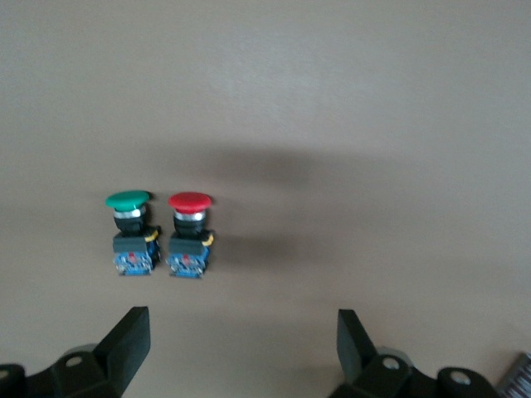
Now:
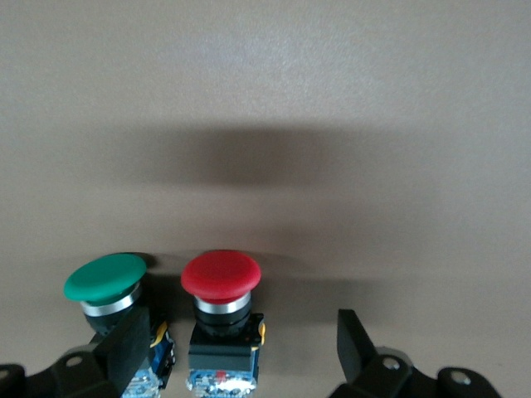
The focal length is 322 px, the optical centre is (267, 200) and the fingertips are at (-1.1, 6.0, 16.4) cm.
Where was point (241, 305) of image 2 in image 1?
[199, 218]
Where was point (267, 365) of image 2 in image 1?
[215, 264]
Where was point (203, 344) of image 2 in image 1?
[177, 238]
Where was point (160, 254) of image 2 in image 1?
[157, 192]
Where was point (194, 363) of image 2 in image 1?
[171, 249]
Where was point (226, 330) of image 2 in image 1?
[190, 231]
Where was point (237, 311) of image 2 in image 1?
[197, 221]
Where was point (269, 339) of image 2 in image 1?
[216, 247]
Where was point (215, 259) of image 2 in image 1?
[187, 194]
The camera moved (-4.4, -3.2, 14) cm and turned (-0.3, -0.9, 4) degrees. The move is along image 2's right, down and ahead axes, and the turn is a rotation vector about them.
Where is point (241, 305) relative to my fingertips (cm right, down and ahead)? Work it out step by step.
Match in image 1: (199, 218)
Lens distortion: small
With the camera's turn undone = (199, 218) rotated by (0.3, 0.9, -4) degrees = (206, 221)
Shift in y = 221 − 305 = -84 px
Pixels from centre = 221 − 200 = 21 px
Depth = (focal length × move down − pixels from centre × move ahead) / shift = (322 × (-3.2) − 21 × 14) / (-84) = (-1030.4 − 294) / (-84) = -1324.4 / (-84) = 15.8 cm
Right of the camera = (x − centre x) × depth / focal length = (241 − 267) × 15.8 / 322 = -1.3 cm
Down from the camera = (y − centre y) × depth / focal length = (305 − 200) × 15.8 / 322 = 5.2 cm
From the fingertips = (right, down, depth) − fingertips = (-1.3, 5.2, 15.8) − (-1.1, 6.0, 16.4) = (-0.2, -0.8, -0.6) cm
If I closed now, would that point be between the fingertips? yes
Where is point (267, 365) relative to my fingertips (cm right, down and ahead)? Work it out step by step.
Match in image 1: (215, 264)
Lens distortion: small
With the camera's turn undone = (215, 264) rotated by (0.3, 0.9, -4) degrees = (225, 265)
Shift in y = 265 − 365 = -100 px
Pixels from centre = 265 − 200 = 65 px
Depth = (focal length × move down − pixels from centre × move ahead) / shift = (322 × (-3.2) − 65 × 14) / (-100) = (-1030.4 − 910) / (-100) = -1940.4 / (-100) = 19.4 cm
Right of the camera = (x − centre x) × depth / focal length = (267 − 267) × 19.4 / 322 = 0.0 cm
Down from the camera = (y − centre y) × depth / focal length = (365 − 200) × 19.4 / 322 = 9.9 cm
From the fingertips = (right, down, depth) − fingertips = (0.0, 9.9, 19.4) − (-1.1, 6.0, 16.4) = (1.1, 3.9, 3.0) cm
If I closed now, would that point be between the fingertips? no
